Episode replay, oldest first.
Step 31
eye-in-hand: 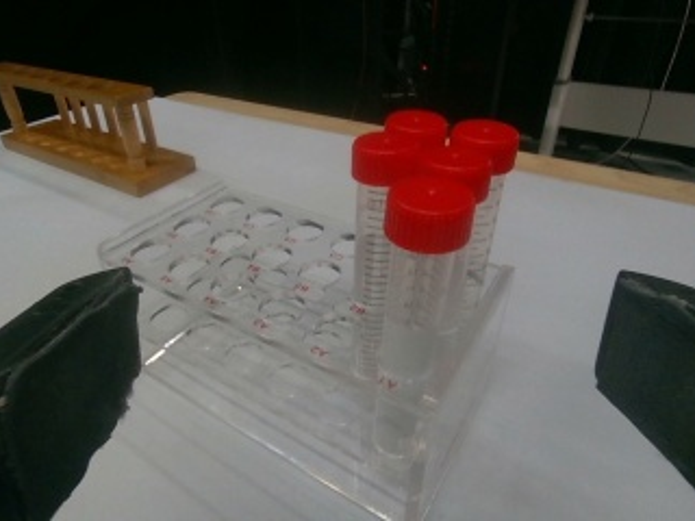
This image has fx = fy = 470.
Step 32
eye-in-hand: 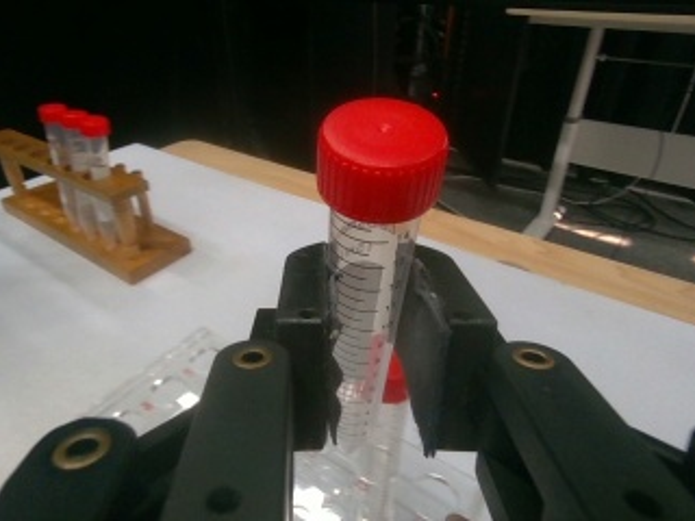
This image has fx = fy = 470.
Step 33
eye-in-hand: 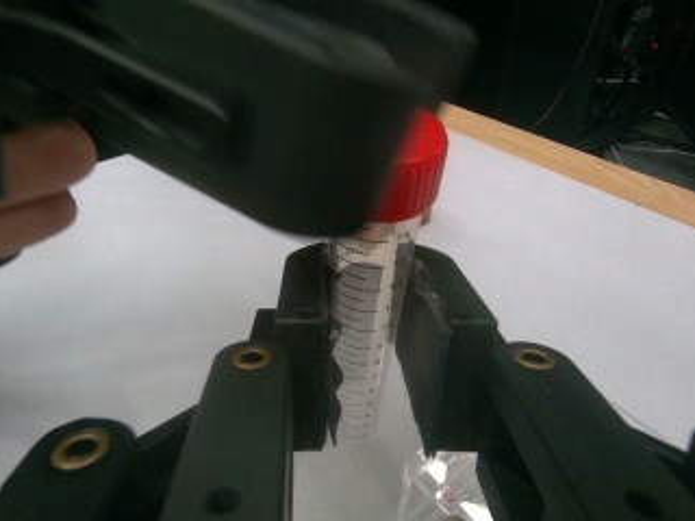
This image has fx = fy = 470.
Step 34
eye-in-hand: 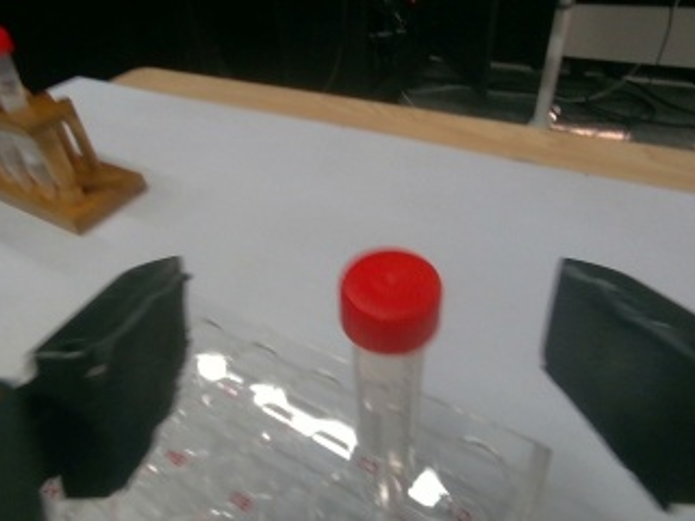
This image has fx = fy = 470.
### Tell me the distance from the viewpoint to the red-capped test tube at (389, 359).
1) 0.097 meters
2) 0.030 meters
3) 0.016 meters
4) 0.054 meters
1

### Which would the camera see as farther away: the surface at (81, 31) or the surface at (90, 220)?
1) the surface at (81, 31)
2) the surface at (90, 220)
1

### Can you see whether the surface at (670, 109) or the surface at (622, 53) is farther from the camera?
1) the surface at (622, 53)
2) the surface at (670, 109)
2

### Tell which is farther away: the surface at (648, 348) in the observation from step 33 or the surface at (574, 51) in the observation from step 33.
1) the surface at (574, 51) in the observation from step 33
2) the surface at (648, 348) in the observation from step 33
1

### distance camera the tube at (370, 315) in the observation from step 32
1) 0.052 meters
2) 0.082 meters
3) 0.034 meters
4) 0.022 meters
2

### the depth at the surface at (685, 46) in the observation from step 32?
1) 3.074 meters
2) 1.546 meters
2

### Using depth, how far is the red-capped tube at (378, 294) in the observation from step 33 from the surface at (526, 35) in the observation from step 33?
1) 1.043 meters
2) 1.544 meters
2

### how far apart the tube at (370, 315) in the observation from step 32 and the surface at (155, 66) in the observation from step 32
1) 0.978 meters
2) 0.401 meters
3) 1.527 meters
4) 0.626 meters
3

